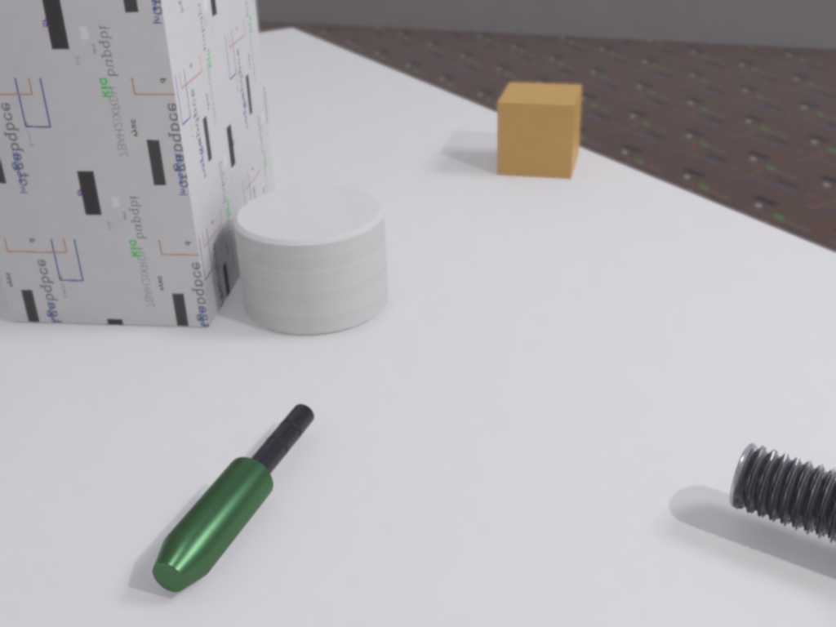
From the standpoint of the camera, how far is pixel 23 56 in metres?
0.28

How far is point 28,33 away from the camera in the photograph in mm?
281

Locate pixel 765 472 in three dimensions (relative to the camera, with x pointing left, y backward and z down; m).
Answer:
(-0.076, -0.218, 0.035)

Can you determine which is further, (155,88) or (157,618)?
(155,88)

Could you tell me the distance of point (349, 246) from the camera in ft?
1.00

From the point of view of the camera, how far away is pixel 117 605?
212 millimetres

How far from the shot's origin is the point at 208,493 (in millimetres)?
226

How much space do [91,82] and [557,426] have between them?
0.541 feet

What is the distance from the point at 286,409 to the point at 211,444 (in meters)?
0.02

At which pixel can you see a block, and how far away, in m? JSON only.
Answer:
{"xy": [538, 130], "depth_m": 0.424}

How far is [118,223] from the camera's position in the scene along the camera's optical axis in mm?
306

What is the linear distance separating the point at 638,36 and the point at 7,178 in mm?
3392

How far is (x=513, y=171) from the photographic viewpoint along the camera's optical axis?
0.44 m

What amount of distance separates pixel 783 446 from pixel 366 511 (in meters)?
0.11

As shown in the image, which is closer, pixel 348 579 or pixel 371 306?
pixel 348 579

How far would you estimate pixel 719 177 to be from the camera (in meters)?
2.24

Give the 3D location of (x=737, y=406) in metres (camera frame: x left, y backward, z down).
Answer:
(-0.088, -0.272, 0.026)

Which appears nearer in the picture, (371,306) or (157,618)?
(157,618)
